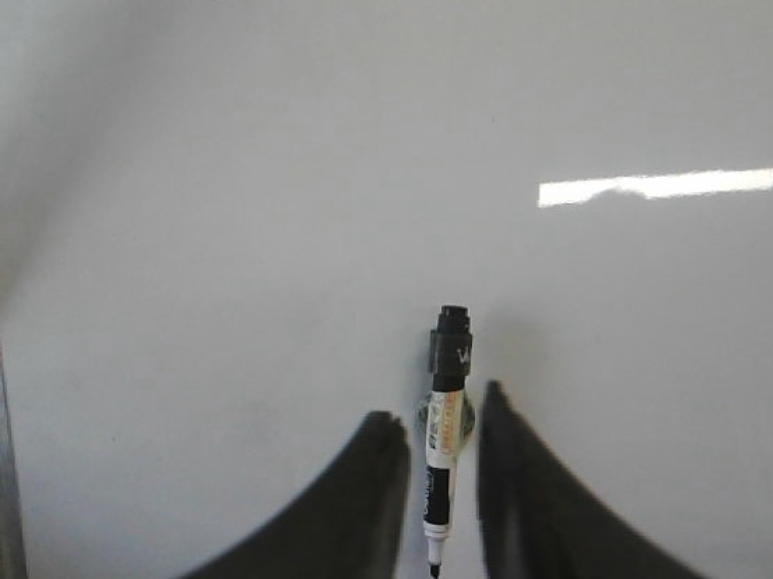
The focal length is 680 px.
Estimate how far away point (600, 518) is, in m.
0.084
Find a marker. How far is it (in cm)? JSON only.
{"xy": [450, 340], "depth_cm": 33.3}
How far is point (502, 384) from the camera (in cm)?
36.2
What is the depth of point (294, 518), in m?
0.083
